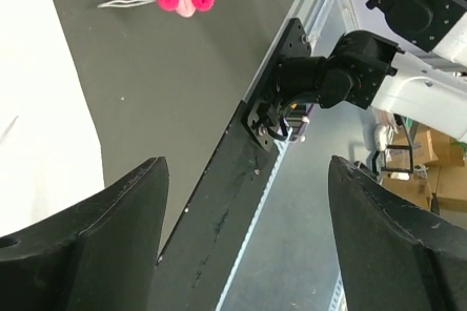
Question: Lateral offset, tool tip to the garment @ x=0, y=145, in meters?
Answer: Left by 0.153 m.

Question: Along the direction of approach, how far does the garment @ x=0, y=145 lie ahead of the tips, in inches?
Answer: Approx. 2.6 in.

